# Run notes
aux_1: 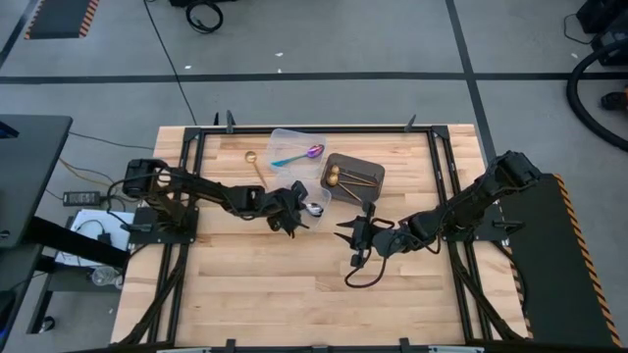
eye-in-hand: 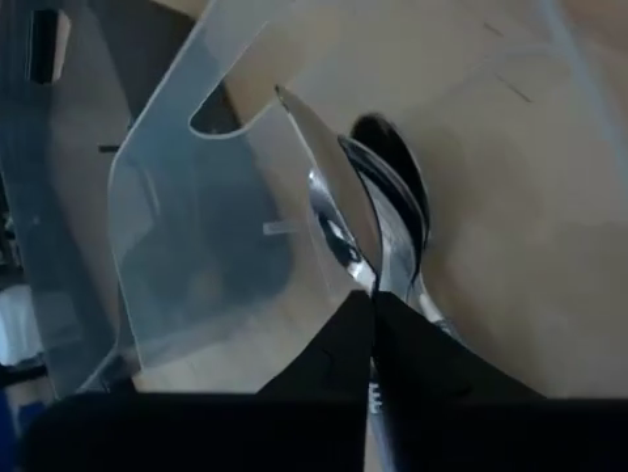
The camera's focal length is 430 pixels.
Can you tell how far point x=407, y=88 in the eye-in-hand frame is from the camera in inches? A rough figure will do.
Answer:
6
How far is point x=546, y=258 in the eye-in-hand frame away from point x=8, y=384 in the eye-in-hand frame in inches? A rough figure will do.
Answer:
183
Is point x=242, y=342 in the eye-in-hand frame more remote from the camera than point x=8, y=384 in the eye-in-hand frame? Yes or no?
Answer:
no
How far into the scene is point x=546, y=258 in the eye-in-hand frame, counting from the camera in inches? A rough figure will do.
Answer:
5
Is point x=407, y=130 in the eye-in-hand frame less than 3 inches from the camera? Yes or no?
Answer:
no
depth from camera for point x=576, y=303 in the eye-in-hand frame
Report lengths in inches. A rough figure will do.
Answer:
5
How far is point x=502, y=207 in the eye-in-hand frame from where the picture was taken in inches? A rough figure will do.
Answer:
5
